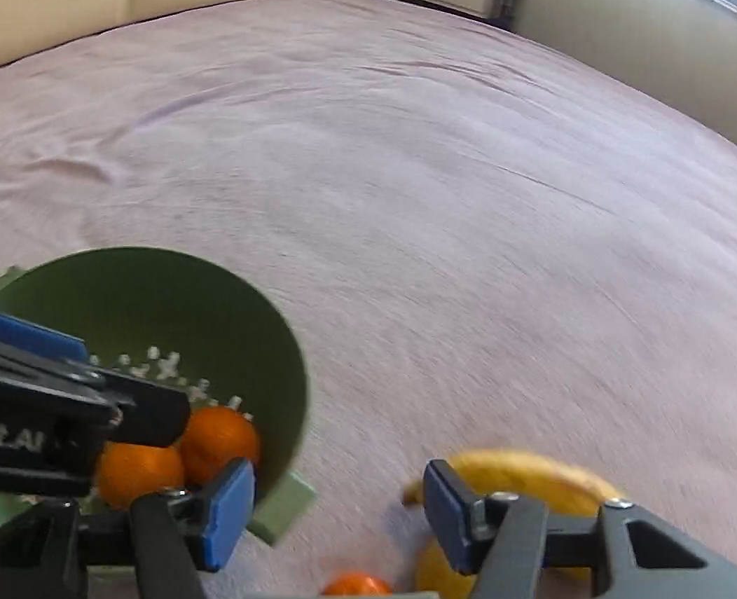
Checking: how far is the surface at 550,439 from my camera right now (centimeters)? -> 33.9
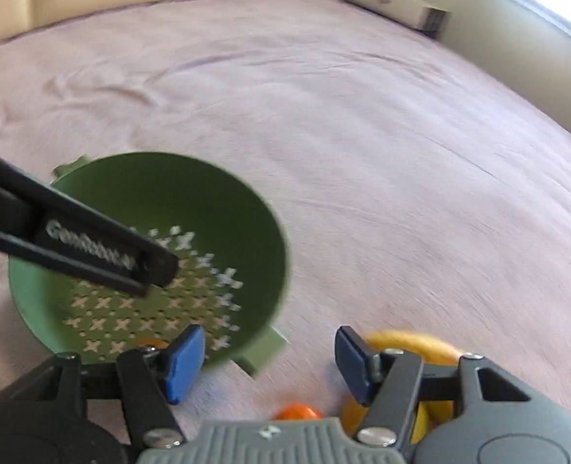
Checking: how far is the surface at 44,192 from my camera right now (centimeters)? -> 7.0
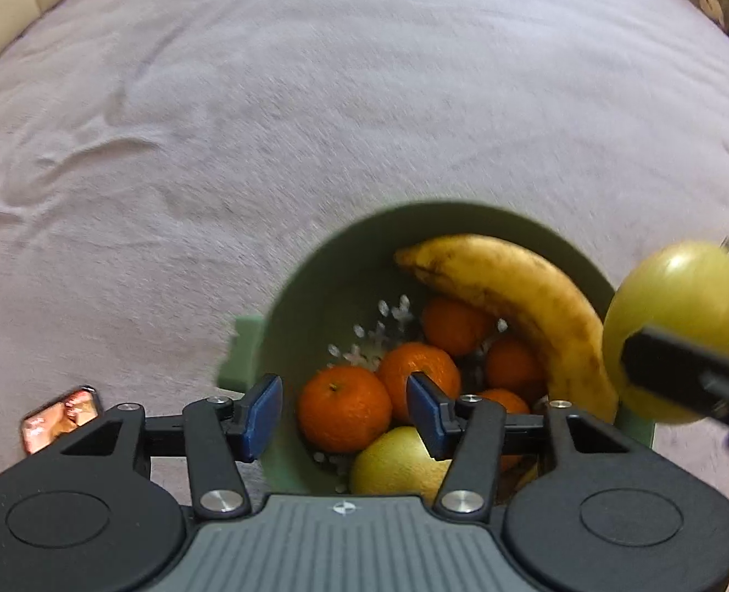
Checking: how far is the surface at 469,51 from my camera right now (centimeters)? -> 41.4
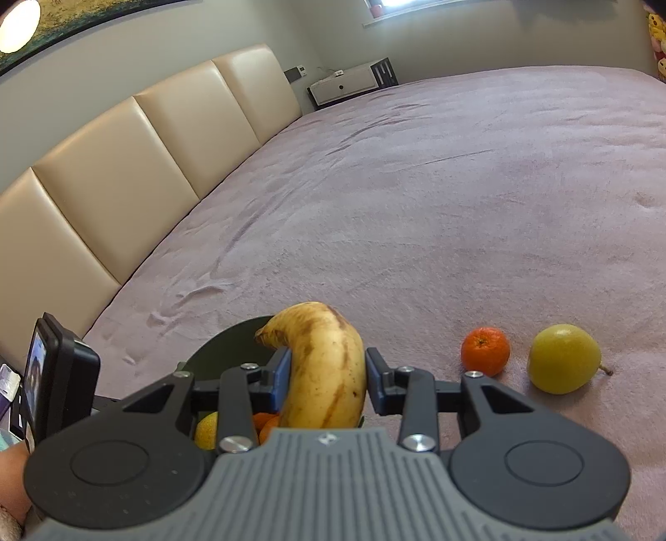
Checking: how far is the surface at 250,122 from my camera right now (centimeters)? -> 132.4
